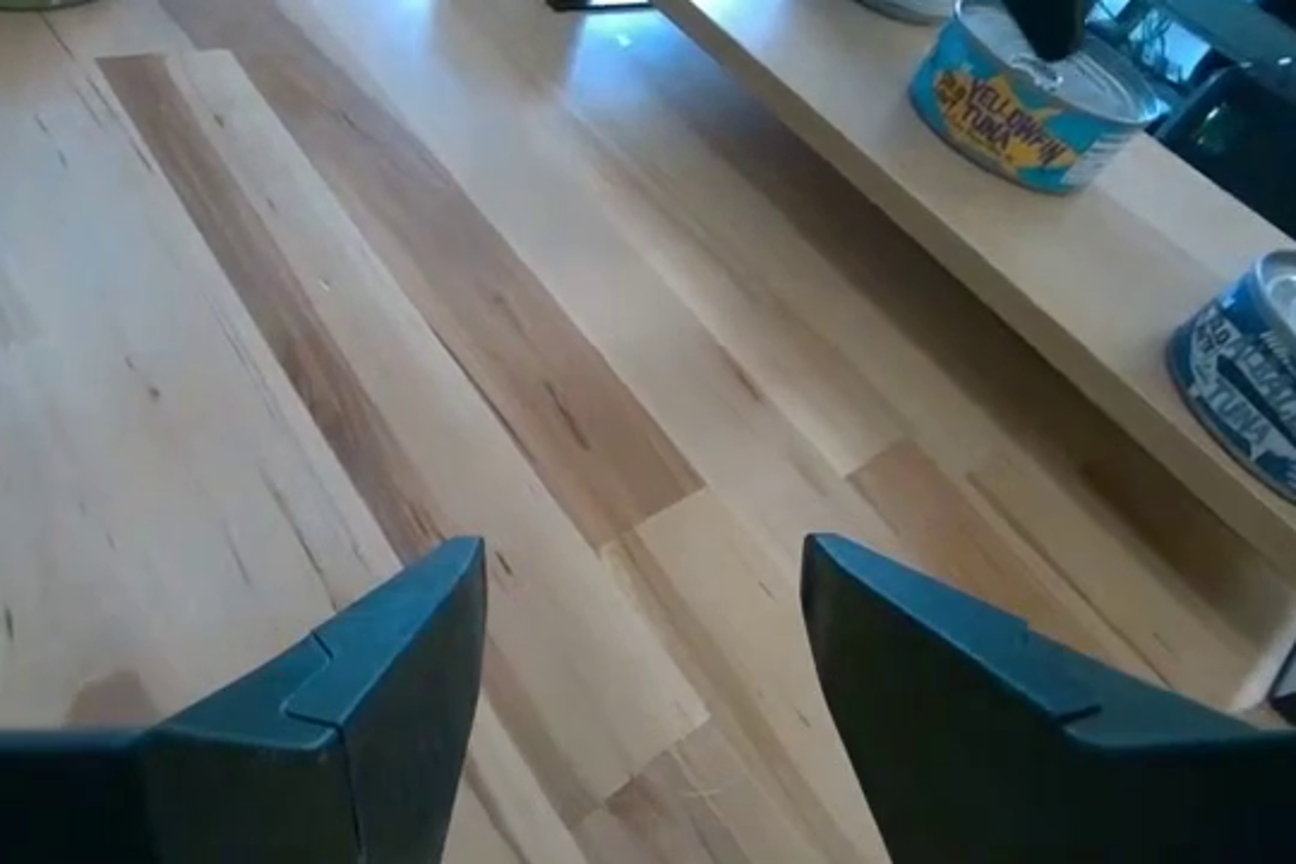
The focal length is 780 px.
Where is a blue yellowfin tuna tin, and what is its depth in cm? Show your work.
Location: (1038, 118)
Endpoints: (937, 41), (1116, 149)
Apparent span = √((1116 - 937)² + (149 - 41)²) = 209 px
Real span ≈ 7.8 cm
Depth = focal length × real span / apparent span = 780 × 7.8 / 209 = 29.1 cm
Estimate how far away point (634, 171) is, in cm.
30.8
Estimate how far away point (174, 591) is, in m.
0.163
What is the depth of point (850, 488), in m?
0.239
